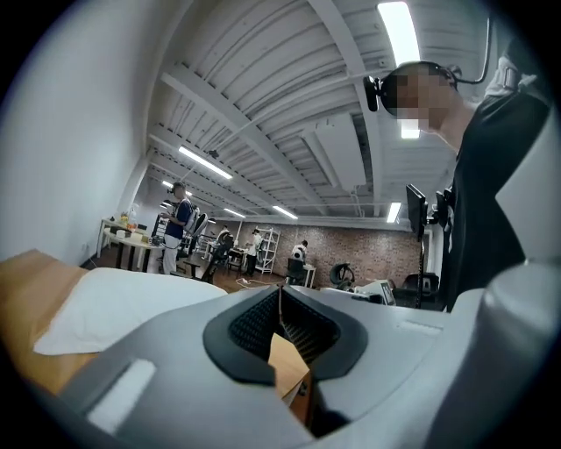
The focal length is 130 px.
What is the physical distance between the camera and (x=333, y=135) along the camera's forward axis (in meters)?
1.554

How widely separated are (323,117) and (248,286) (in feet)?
12.409

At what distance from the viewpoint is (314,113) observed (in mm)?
1601

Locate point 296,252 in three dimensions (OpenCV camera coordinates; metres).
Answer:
(0.551, 0.969, 4.166)

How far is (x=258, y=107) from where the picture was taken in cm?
169.1

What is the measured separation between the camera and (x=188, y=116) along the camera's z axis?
195.0cm

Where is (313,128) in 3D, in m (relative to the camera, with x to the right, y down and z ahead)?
(0.486, -1.349, 1.642)

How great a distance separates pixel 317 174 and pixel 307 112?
5.288 feet

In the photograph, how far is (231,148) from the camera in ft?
9.059

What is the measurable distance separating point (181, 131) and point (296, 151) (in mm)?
2808

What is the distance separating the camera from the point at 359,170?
79.98 inches

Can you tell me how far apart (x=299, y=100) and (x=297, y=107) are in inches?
4.74

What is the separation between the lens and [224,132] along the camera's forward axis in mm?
2362

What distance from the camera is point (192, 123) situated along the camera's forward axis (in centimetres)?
214.5
